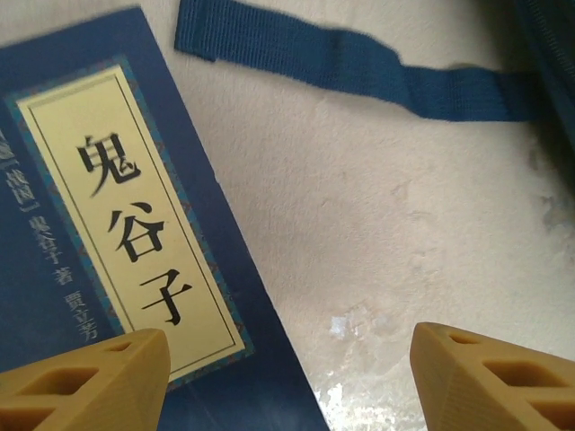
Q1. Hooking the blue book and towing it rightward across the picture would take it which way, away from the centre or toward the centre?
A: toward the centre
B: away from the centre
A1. A: toward the centre

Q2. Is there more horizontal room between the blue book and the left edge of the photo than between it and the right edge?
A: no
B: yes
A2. A: no

